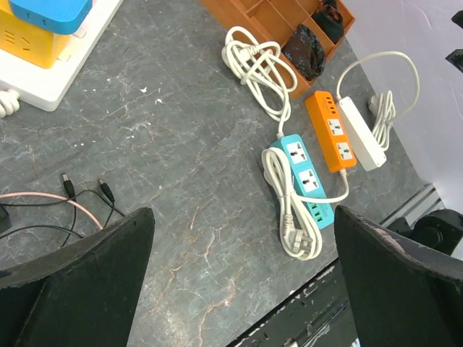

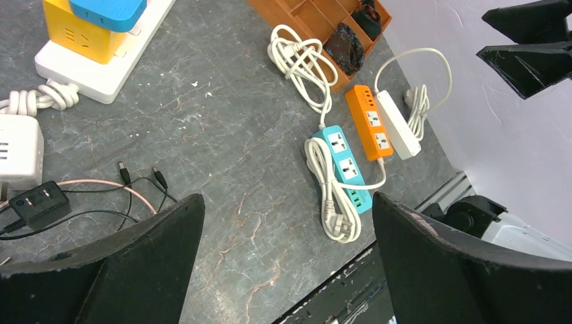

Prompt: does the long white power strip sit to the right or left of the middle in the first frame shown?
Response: left

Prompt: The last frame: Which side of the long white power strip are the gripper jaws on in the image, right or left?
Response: right

